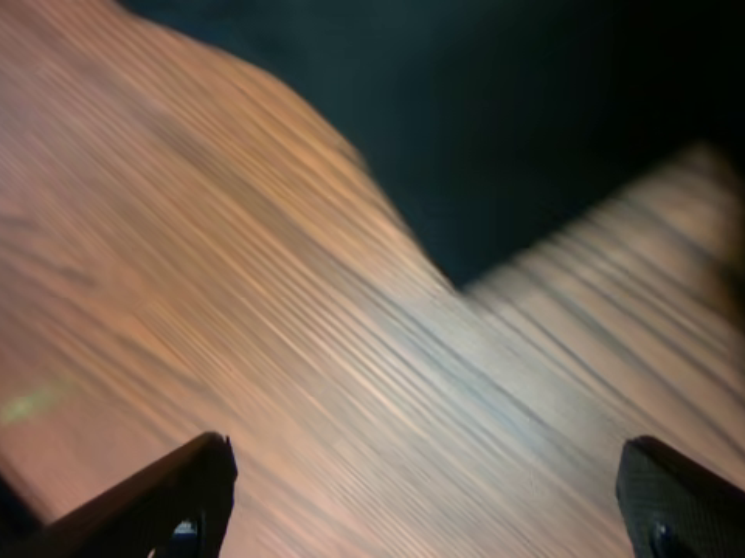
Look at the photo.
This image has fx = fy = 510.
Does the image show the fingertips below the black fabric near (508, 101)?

Yes.

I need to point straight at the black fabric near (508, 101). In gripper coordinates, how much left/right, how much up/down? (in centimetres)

2.1 cm right; 5.9 cm up.

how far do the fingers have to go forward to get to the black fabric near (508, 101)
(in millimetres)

About 61 mm.

